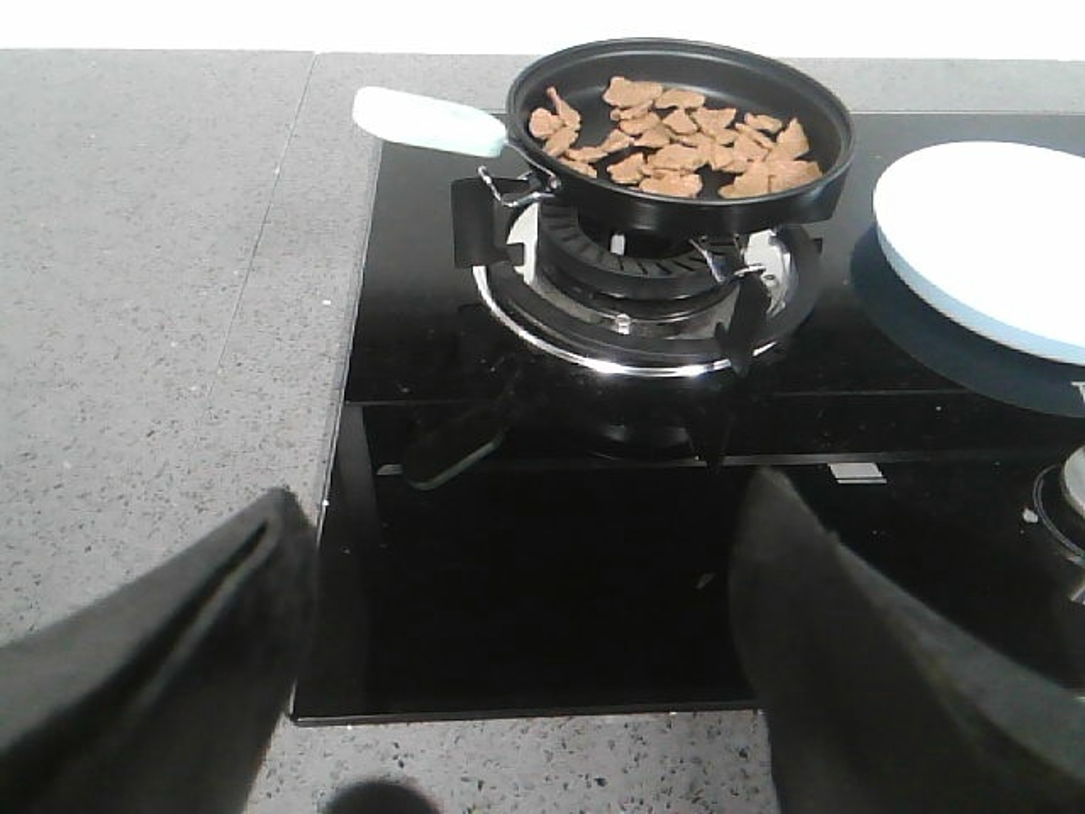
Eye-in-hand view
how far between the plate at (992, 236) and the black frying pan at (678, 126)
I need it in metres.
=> about 0.207 m
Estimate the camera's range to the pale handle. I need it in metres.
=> about 0.328 m
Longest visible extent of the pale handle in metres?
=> about 0.063 m
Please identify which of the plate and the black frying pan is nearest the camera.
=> the black frying pan
